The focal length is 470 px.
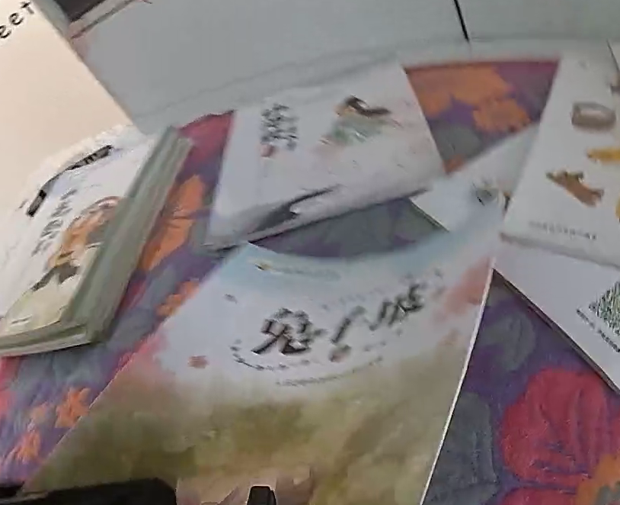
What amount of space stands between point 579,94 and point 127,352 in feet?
1.261

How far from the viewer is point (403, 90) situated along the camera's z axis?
39.9 cm

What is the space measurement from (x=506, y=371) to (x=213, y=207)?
0.264 meters

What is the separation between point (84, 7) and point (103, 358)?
49.8cm

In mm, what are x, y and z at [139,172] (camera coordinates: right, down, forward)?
(-149, -77, 399)

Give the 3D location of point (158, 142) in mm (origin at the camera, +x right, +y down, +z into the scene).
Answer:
(-140, -111, 426)

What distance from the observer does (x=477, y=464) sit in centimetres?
17.5

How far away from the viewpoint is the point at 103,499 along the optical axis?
124 mm

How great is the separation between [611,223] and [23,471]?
1.404 ft

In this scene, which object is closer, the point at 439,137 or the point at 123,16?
the point at 439,137

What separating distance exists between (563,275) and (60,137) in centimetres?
180.4

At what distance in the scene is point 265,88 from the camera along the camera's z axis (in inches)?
21.60

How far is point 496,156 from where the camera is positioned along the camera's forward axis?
292 millimetres

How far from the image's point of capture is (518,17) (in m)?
0.371

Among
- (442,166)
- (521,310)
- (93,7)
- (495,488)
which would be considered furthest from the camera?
(93,7)

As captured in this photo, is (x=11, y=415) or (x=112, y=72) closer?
(x=11, y=415)

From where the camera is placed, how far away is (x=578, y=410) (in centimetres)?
17.1

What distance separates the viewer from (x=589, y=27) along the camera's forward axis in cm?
34.1

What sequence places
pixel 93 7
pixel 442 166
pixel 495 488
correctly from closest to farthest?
pixel 495 488, pixel 442 166, pixel 93 7

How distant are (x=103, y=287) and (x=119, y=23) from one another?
40.5 centimetres

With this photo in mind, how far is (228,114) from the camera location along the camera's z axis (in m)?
0.506

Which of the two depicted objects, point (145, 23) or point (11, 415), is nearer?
point (11, 415)

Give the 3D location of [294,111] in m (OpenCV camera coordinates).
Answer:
(-0.014, -0.138, 0.443)
